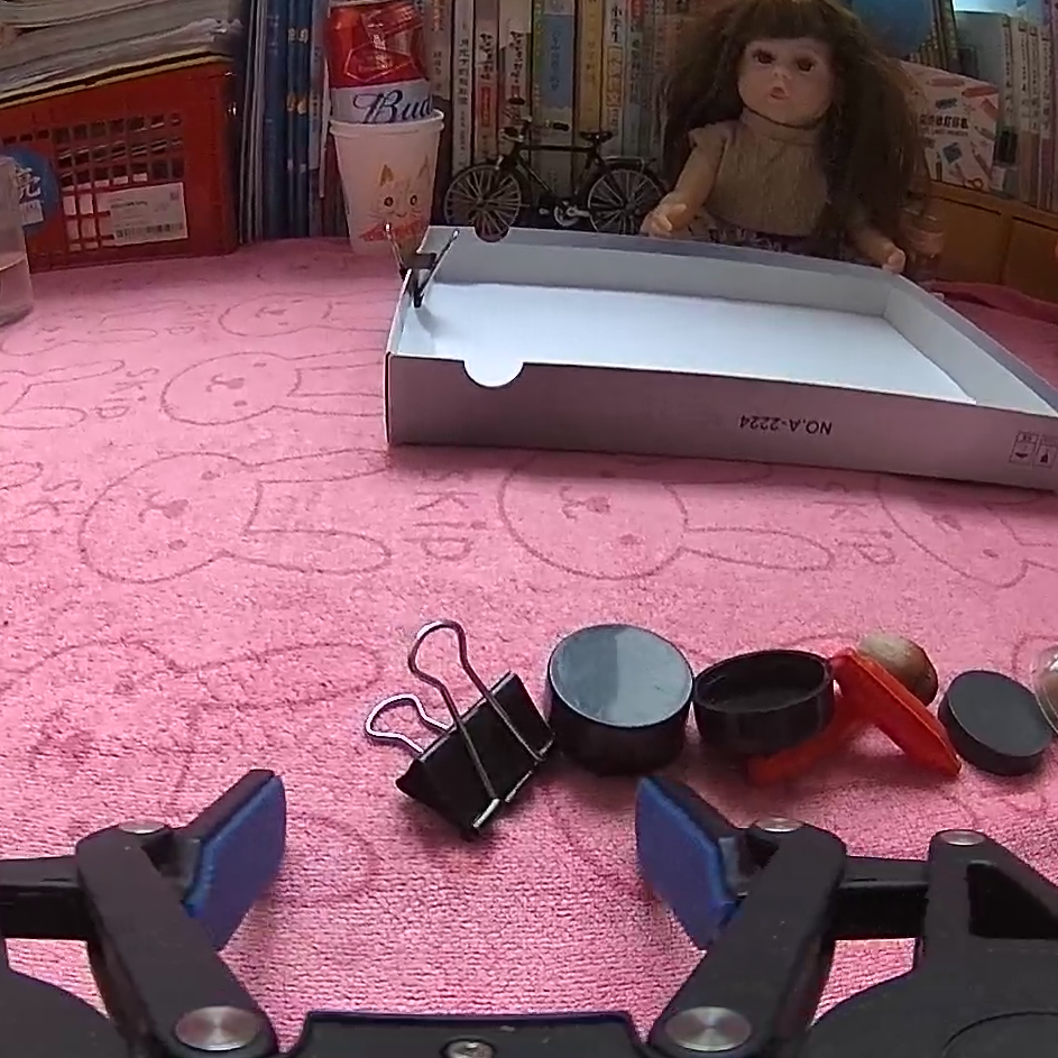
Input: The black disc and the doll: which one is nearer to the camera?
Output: The black disc.
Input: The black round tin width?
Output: About 3.1 centimeters.
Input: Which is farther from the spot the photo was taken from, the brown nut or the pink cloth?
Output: The pink cloth.
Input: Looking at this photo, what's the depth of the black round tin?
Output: About 17.7 centimeters.
